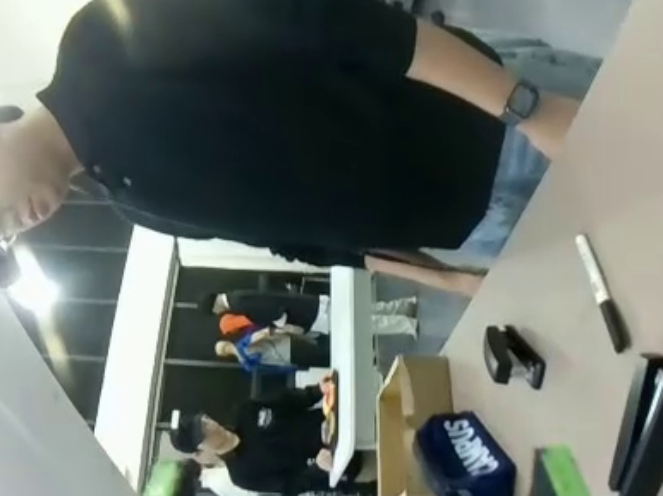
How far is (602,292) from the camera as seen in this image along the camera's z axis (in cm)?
51.9

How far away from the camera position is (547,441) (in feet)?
2.003

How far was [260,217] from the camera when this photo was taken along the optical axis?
86.4cm

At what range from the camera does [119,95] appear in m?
0.742

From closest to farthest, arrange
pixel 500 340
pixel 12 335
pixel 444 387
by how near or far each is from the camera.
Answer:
pixel 500 340 → pixel 444 387 → pixel 12 335

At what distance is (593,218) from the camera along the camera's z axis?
1.841 feet

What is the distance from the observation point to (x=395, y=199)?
0.846 meters

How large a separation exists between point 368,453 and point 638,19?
5.993 ft

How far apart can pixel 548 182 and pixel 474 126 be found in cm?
18.8

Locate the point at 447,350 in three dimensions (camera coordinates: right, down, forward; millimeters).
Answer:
(192, 168, 995)

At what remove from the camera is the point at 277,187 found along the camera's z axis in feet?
2.703

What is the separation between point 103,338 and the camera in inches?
210.81

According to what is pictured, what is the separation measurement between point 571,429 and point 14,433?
334.4 centimetres

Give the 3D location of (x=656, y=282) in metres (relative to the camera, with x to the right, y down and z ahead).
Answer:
(0.260, 0.023, 0.447)

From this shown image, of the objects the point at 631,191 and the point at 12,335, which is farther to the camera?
the point at 12,335

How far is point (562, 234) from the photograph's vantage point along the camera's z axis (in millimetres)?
625

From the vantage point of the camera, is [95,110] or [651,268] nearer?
[651,268]

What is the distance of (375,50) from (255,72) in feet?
0.489

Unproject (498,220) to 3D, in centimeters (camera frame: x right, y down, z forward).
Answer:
(24.3, -4.2, 87.8)

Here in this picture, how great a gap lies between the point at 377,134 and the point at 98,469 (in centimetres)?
463.6

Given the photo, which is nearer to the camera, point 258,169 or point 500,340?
point 500,340

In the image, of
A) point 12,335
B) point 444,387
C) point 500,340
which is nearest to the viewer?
point 500,340

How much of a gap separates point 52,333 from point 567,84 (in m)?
5.426
